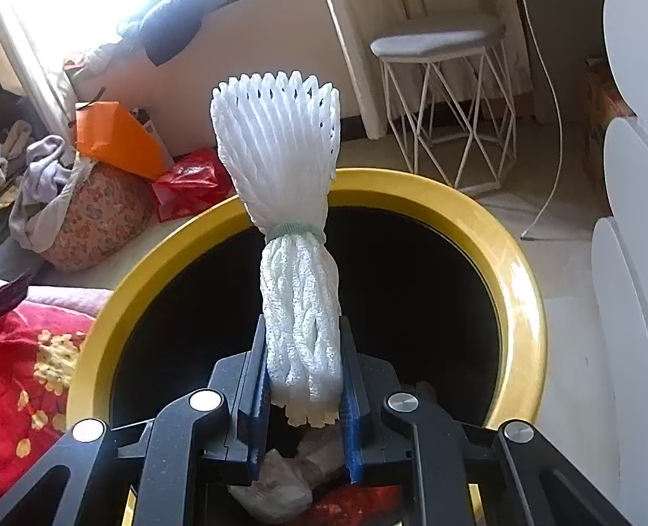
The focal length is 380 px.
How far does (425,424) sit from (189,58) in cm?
152.6

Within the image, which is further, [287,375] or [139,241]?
[139,241]

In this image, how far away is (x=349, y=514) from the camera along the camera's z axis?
0.239 metres

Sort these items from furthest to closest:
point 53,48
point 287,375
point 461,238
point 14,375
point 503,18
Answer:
point 53,48
point 503,18
point 14,375
point 461,238
point 287,375

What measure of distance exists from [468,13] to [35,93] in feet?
5.964

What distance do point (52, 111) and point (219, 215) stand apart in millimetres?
1750

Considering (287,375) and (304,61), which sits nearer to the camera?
(287,375)

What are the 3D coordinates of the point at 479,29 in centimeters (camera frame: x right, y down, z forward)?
(36.0, -51.6, 69.4)

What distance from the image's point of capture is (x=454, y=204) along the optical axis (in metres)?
0.212

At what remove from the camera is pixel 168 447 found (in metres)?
0.063

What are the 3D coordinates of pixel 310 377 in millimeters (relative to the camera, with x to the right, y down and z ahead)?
(-3, 29, 93)

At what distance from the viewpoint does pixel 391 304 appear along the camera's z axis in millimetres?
285

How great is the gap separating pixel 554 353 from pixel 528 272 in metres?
0.595

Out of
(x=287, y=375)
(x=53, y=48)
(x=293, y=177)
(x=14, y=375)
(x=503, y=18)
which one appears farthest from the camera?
(x=53, y=48)

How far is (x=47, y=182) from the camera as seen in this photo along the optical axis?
1.169 metres

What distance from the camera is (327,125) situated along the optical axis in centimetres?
15.3

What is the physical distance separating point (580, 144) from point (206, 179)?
51.94 inches

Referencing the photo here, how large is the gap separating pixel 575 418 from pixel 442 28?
0.867m

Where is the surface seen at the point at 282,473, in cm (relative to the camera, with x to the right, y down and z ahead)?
(-2.7, 15.0, 24.0)

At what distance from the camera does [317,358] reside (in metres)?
0.095

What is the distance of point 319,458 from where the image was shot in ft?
1.017

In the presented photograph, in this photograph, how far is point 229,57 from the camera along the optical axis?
1.227m

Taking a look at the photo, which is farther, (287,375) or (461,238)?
(461,238)
